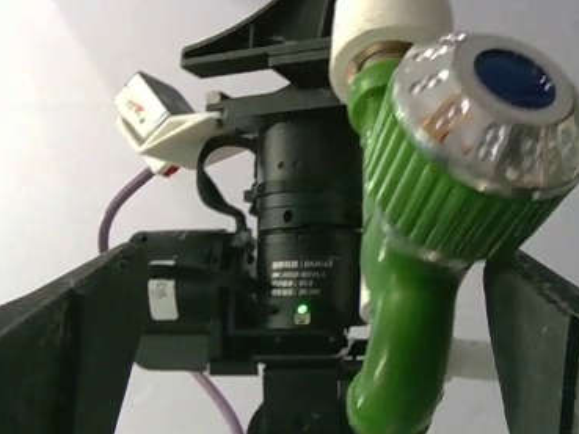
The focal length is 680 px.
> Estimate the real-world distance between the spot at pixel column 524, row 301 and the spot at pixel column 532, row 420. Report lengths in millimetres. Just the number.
20
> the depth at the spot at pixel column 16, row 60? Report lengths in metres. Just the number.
0.838
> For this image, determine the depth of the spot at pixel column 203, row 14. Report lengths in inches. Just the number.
31.3
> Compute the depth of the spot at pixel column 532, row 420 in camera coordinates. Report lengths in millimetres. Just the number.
112
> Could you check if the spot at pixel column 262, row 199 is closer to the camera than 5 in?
no
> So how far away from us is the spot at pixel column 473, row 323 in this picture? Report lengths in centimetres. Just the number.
66.6
